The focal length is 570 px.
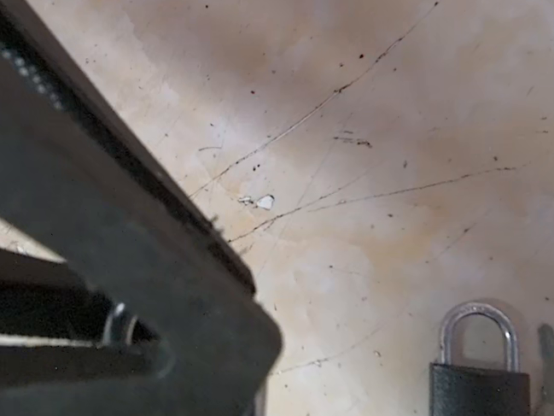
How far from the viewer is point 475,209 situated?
247 millimetres

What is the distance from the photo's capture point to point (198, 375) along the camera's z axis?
0.253 ft

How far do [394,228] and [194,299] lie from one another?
0.18 metres

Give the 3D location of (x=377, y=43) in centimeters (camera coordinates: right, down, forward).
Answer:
(4.2, -6.9, 26.5)

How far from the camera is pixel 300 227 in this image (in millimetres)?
252

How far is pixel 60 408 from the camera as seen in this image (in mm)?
71

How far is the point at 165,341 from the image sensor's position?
0.238 feet

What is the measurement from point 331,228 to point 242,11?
107 millimetres

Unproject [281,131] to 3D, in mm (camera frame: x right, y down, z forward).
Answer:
(0, -32, 261)

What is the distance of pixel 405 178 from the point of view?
252mm

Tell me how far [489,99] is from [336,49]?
0.07 m

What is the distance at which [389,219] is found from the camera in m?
0.25

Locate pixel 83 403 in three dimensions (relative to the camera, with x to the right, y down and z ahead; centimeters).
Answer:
(-2.6, 2.4, 7.2)

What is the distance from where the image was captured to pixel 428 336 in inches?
9.41

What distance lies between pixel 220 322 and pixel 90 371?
0.02 meters

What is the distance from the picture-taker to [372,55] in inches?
10.41

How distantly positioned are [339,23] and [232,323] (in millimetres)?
217
